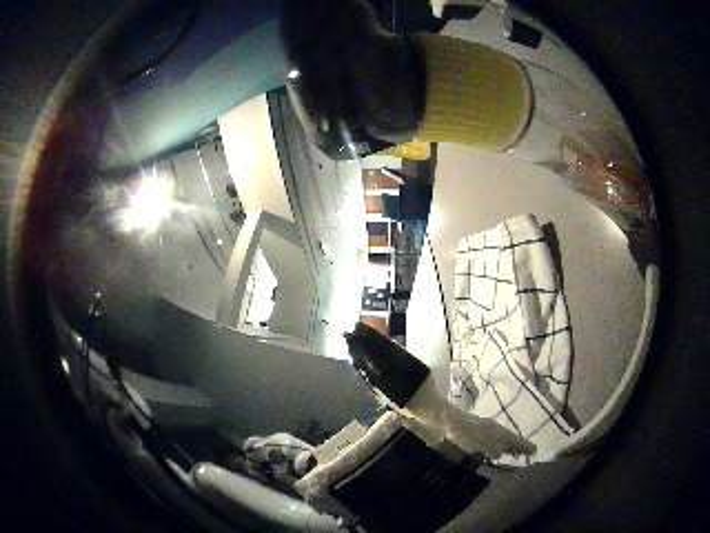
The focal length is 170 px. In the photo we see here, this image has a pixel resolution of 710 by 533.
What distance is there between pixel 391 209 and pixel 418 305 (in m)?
2.548

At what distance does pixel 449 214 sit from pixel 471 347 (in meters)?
0.405

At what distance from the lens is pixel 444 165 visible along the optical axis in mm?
486

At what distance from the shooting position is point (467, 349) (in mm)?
290

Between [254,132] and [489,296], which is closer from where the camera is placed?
[489,296]

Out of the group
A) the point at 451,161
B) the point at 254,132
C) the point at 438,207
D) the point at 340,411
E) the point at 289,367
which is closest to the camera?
the point at 451,161

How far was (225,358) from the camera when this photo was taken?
2.182 m

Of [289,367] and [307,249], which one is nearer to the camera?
[289,367]

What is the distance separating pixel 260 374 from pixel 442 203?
9.711 ft

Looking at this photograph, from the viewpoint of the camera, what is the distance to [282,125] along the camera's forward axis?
9.393 ft

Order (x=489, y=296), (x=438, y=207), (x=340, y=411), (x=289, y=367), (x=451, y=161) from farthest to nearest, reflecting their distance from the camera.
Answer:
(x=289, y=367) > (x=340, y=411) > (x=438, y=207) > (x=451, y=161) > (x=489, y=296)

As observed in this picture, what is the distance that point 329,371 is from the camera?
200.0 cm

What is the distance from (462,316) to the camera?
0.349 m

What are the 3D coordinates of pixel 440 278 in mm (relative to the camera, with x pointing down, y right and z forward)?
(59, 329, 586)

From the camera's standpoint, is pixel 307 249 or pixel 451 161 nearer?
pixel 451 161

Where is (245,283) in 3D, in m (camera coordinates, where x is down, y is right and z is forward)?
(0.429, -2.284, 3.218)

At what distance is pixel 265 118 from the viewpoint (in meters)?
2.451

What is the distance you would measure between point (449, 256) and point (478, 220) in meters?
0.204

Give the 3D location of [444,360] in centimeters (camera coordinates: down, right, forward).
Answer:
(30.2, 28.6, 43.4)

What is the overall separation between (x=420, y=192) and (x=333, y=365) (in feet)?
7.854

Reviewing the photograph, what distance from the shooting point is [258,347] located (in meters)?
2.271

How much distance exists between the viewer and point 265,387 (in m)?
1.942

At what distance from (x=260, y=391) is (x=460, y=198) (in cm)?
307.0
